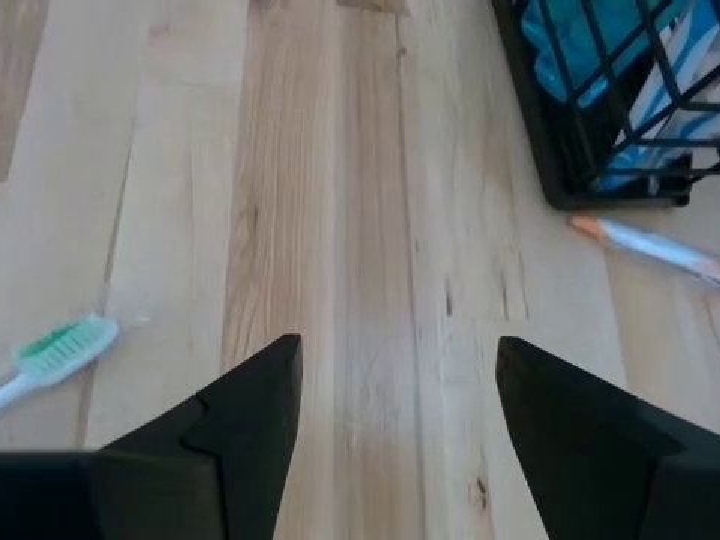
Q1. In 3D, how far are the fingertips from the plastic-wrapped toothbrush at 618,234?
A1. 17.3 cm.

